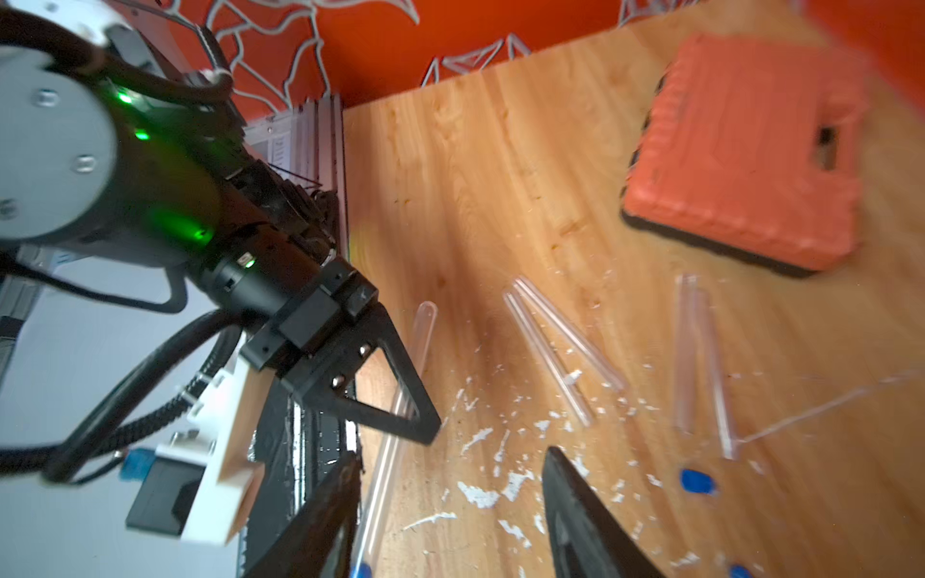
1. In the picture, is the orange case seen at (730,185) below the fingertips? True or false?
False.
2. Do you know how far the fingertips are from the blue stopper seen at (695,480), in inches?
My estimate: 11.6 inches.
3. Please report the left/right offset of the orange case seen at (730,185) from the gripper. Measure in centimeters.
Probably 27.9 centimeters right.
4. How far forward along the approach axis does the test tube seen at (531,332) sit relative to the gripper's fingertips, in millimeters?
About 232 millimeters, forward only.
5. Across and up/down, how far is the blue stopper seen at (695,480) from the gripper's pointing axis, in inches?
Go 8.1 inches right and 7.0 inches down.
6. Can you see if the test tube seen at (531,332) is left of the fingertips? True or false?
False.
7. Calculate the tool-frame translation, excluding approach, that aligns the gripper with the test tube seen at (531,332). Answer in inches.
Move 3.3 inches right and 4.6 inches down.
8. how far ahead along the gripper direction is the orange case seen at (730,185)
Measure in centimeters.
27.3 centimeters in the pointing direction.
